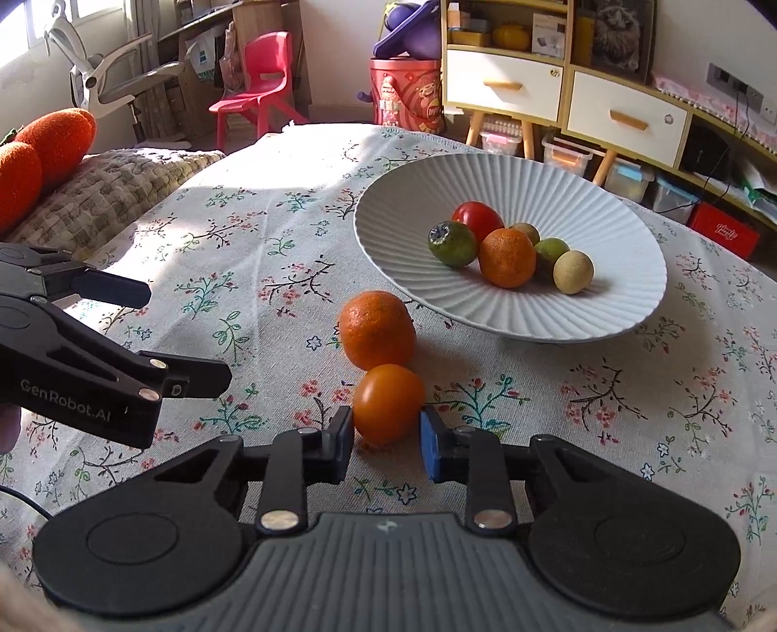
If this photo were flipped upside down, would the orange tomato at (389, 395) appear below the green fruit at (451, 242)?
No
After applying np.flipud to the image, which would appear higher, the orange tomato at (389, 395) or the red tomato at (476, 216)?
The orange tomato
